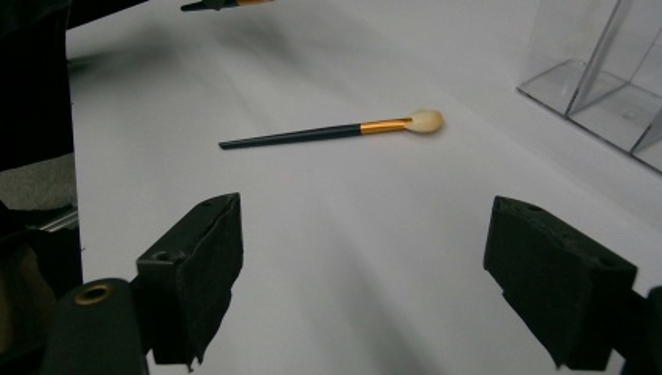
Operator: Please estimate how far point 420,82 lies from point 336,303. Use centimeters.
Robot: 18.2 cm
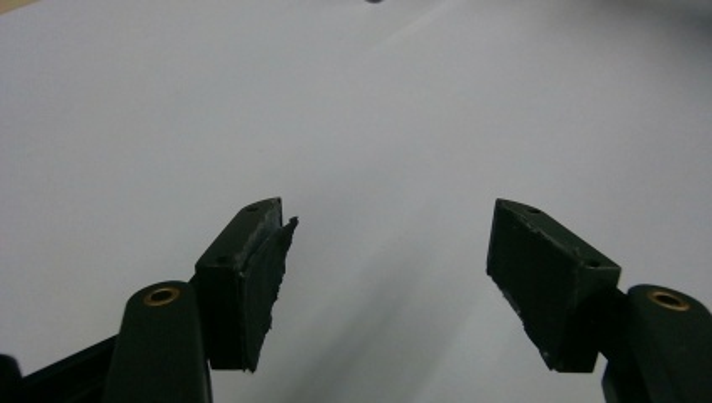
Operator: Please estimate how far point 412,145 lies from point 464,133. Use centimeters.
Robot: 3.6 cm
